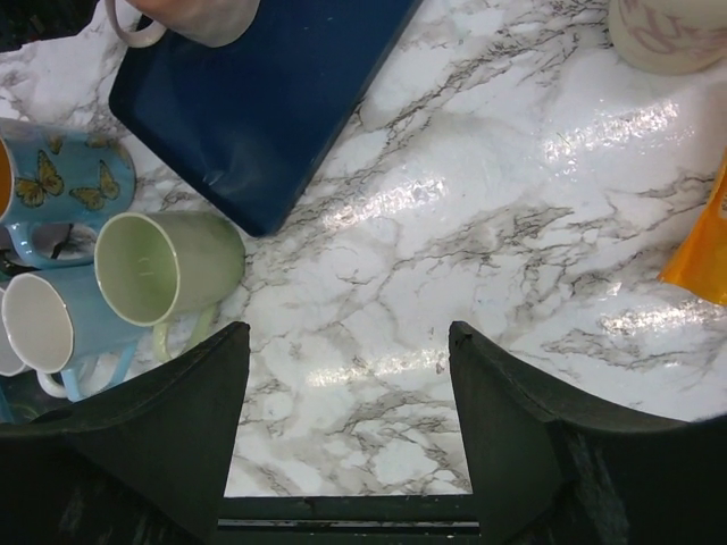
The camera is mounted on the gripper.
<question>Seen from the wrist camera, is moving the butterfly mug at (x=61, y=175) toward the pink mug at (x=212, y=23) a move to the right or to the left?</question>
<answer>right</answer>
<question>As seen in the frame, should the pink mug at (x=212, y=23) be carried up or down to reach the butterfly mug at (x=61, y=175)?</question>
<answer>down</answer>
